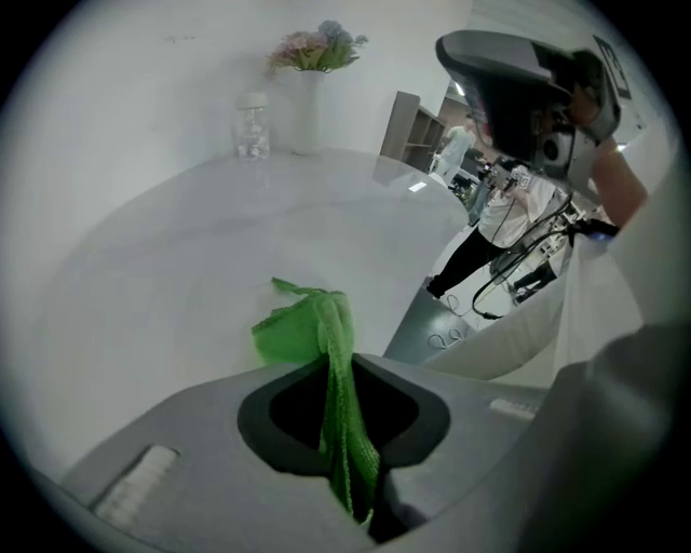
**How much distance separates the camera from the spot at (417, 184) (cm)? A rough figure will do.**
36

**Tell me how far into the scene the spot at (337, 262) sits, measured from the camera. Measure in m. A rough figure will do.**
0.17

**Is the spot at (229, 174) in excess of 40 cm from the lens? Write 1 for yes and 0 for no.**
0

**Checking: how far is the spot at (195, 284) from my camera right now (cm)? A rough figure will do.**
13

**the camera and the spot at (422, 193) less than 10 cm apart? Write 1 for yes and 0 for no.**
0

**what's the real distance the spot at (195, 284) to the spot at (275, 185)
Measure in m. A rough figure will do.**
0.20

